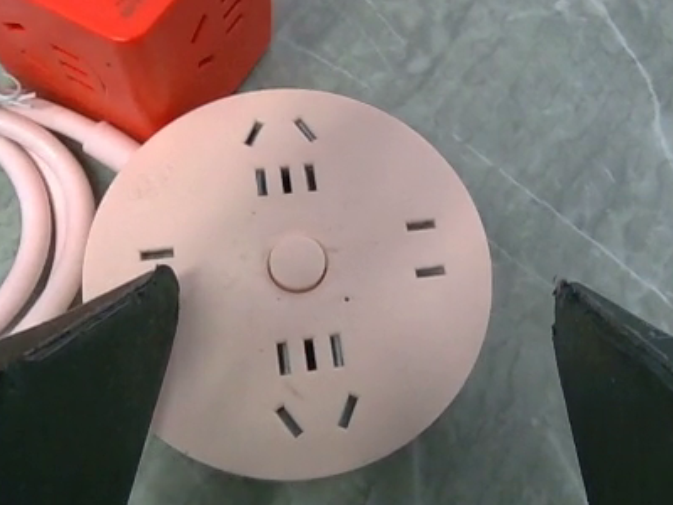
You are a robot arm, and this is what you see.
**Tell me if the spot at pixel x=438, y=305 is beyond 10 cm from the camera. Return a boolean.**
true

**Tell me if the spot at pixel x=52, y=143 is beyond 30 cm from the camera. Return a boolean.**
false

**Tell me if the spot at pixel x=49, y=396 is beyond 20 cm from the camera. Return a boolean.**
false

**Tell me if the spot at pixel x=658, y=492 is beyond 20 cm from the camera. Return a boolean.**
false

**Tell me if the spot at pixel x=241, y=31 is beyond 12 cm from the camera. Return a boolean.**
true

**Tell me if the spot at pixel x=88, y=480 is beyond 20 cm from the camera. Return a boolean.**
false

